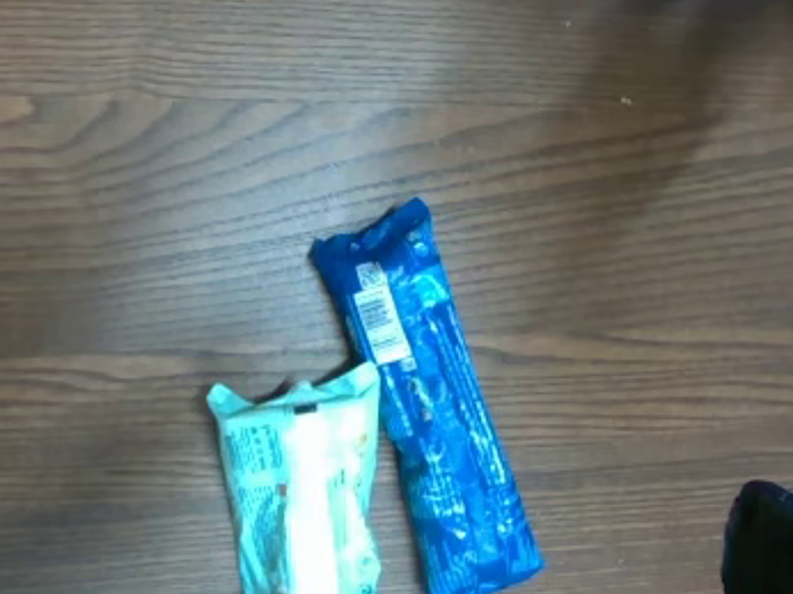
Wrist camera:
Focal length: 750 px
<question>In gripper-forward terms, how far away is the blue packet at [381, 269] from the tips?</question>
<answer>Approximately 24.2 centimetres.</answer>
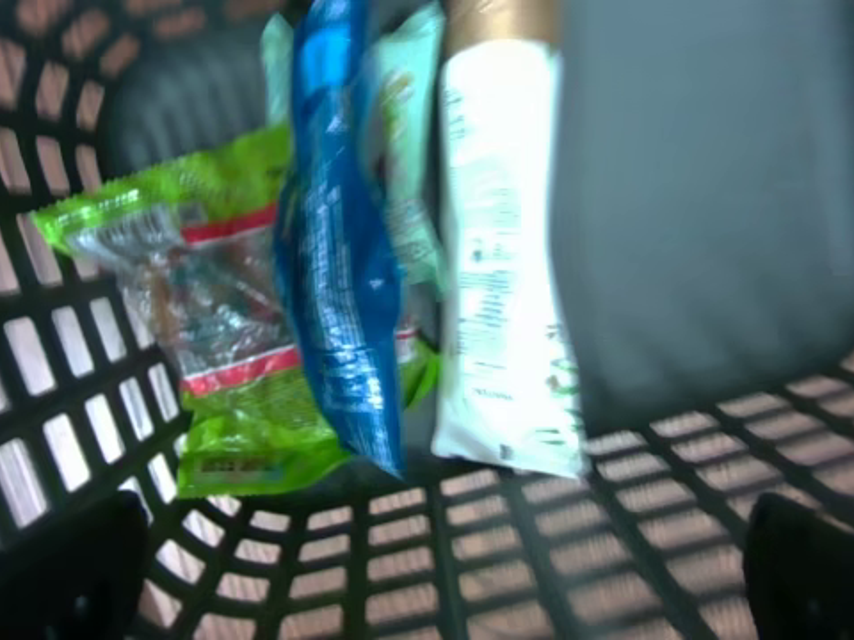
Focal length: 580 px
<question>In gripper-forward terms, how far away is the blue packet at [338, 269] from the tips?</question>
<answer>Approximately 11.7 centimetres.</answer>
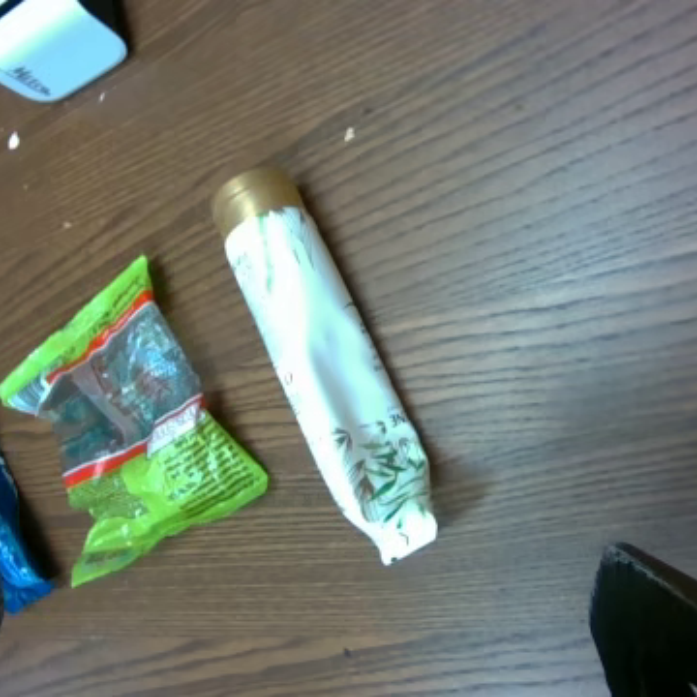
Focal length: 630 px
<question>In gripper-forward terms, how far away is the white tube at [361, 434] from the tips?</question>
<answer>Approximately 18.4 centimetres.</answer>
